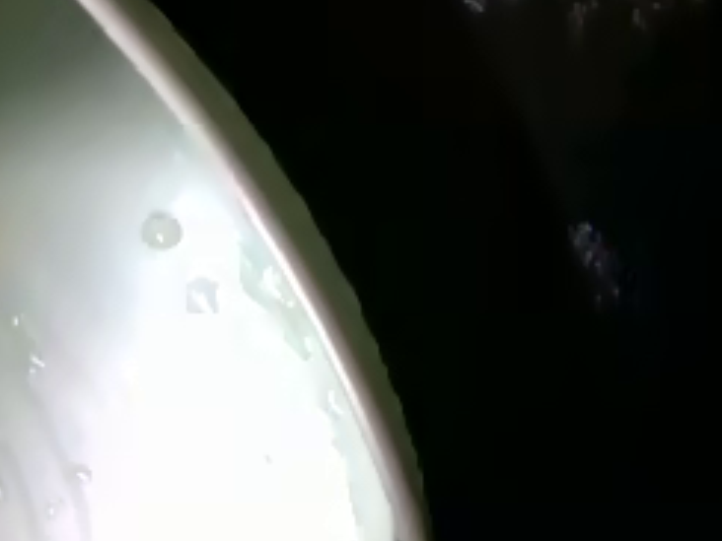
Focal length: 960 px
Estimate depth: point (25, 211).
About 10.6 cm

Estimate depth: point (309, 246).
About 9.3 cm

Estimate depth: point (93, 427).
About 10.9 cm

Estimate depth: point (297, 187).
About 9.5 cm

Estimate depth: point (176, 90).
About 9.2 cm

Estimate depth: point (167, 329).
About 10.3 cm

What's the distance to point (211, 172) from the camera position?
About 9.7 cm

